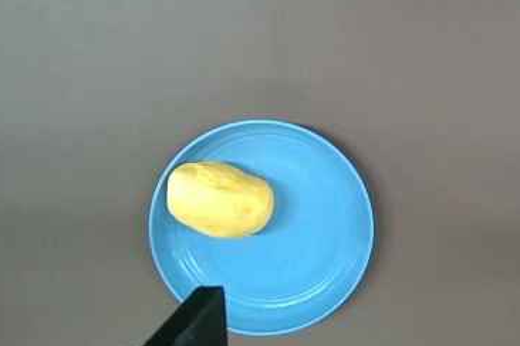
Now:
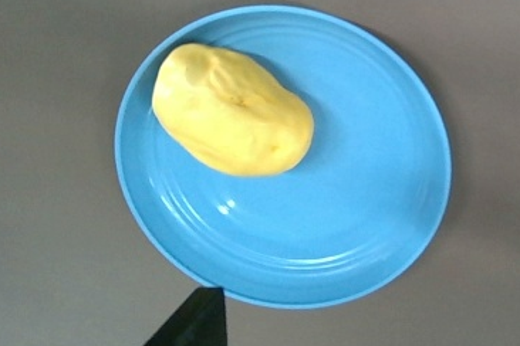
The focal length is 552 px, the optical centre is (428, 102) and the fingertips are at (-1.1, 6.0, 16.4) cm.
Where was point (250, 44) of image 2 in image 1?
[222, 154]
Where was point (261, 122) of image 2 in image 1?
[236, 194]
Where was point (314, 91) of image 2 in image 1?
[270, 174]
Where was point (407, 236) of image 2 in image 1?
[352, 265]
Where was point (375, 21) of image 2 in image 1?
[298, 119]
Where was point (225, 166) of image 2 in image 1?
[219, 231]
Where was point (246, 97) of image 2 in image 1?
[222, 182]
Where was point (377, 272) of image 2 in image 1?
[336, 296]
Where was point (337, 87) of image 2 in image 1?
[284, 167]
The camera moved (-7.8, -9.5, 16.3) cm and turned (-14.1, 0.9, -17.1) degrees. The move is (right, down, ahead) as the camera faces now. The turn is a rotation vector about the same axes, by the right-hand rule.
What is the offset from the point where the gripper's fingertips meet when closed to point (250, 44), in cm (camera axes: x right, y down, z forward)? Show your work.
In image 1: (222, 154)
Lens distortion: small
With the camera's turn undone = (222, 154) rotated by (14.1, -0.9, 17.1) degrees = (222, -47)
Parallax in y = -47 − 44 = -91 px
Pixels from centre = -47 − 102 = -149 px
Depth = (focal length × move down − pixels from centre × move ahead) ÷ parallax = (552 × (-9.5) − (-149) × 16.3) ÷ (-91) = (-5244 − (-2428.7)) ÷ (-91) = -2815.3 ÷ (-91) = 30.9 cm
Right of the camera = (x − centre x) × depth ÷ focal length = (250 − 428) × 30.9 ÷ 552 = -10.0 cm
Down from the camera = (y − centre y) × depth ÷ focal length = (44 − 102) × 30.9 ÷ 552 = -3.2 cm
Offset = (right, down, depth) − fingertips = (-10.0, -3.2, 30.9) − (-1.1, 6.0, 16.4) = (-8.9, -9.2, 14.5) cm
Between the fingers? no
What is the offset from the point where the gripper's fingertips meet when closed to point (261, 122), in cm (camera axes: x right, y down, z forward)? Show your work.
In image 1: (236, 194)
Lens distortion: small
With the camera's turn undone = (236, 194) rotated by (14.1, -0.9, 17.1) degrees = (227, -3)
Parallax in y = -3 − 122 = -125 px
Pixels from centre = -3 − 102 = -105 px
Depth = (focal length × move down − pixels from centre × move ahead) ÷ parallax = (552 × (-9.5) − (-105) × 16.3) ÷ (-125) = (-5244 − (-1711.5)) ÷ (-125) = -3532.5 ÷ (-125) = 28.3 cm
Right of the camera = (x − centre x) × depth ÷ focal length = (261 − 428) × 28.3 ÷ 552 = -8.6 cm
Down from the camera = (y − centre y) × depth ÷ focal length = (122 − 102) × 28.3 ÷ 552 = 1.0 cm
Offset = (right, down, depth) − fingertips = (-8.6, 1.0, 28.3) − (-1.1, 6.0, 16.4) = (-7.5, -5.0, 11.9) cm
Between the fingers? no
